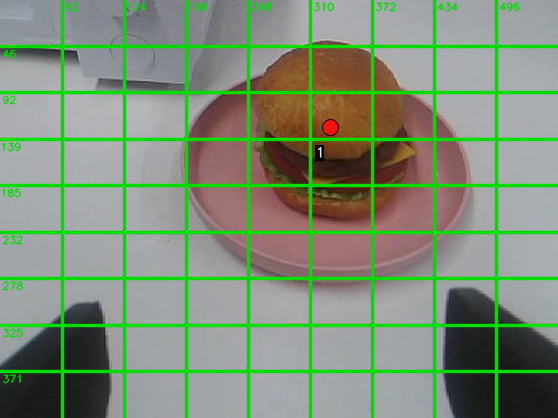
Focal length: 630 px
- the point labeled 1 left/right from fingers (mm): right by 46
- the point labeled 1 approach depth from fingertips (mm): 284
